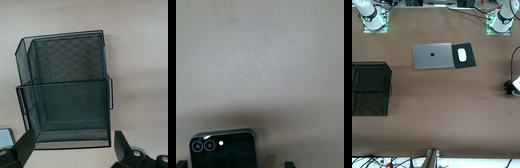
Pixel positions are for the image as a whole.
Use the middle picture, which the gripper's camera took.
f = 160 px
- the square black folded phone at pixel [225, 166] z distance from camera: 17.0 centimeters
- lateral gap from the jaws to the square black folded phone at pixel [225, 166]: left 1.2 centimeters
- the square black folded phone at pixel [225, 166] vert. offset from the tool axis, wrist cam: down 0.4 centimeters
